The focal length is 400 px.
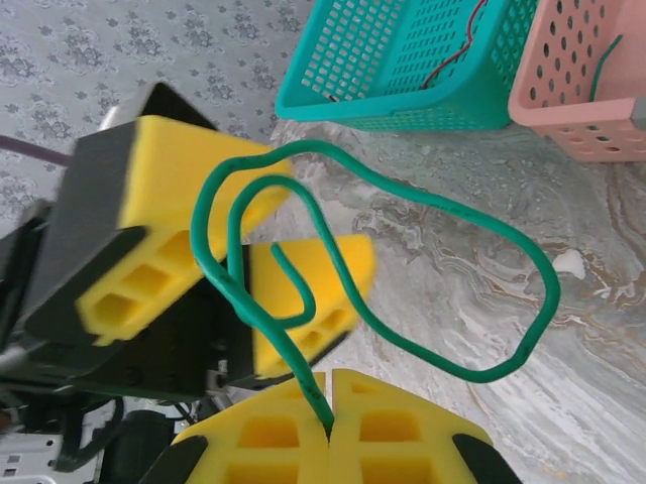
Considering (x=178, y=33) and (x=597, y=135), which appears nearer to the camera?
(x=597, y=135)

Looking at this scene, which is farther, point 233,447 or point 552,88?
point 552,88

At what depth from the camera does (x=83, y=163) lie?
102 mm

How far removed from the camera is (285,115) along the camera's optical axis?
0.413 meters

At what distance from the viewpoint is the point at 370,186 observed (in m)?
0.436

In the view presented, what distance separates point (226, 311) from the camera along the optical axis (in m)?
0.167

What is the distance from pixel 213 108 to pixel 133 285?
65.1cm

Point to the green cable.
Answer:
[309, 148]

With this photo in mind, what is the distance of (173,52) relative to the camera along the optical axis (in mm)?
625

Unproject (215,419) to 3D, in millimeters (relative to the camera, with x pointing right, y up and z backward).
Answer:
(-19, -32, -70)

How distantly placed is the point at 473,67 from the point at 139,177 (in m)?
0.217

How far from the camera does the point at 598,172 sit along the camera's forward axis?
0.262 m

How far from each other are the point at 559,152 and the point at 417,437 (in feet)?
0.939

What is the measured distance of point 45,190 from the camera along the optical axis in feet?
1.881

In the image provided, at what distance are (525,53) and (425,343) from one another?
21.7 centimetres

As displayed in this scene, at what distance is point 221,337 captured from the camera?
0.534ft

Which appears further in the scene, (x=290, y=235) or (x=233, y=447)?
(x=290, y=235)

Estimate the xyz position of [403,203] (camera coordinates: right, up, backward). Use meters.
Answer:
(0.078, 0.039, -0.390)
